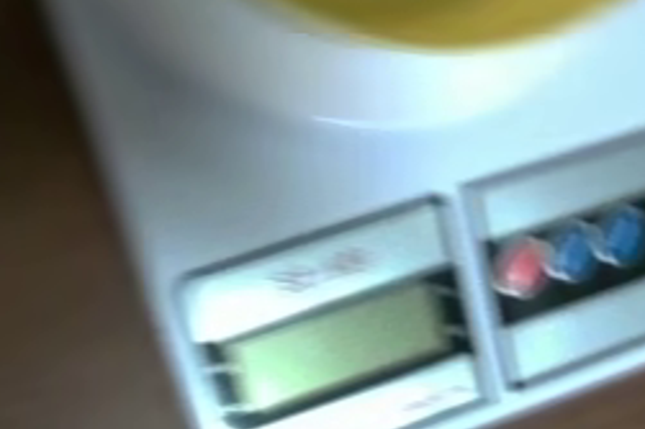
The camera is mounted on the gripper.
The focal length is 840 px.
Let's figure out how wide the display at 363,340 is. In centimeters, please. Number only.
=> 1.9
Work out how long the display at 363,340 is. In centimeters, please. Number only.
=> 5.4
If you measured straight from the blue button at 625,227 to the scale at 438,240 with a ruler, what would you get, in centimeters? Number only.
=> 5.2
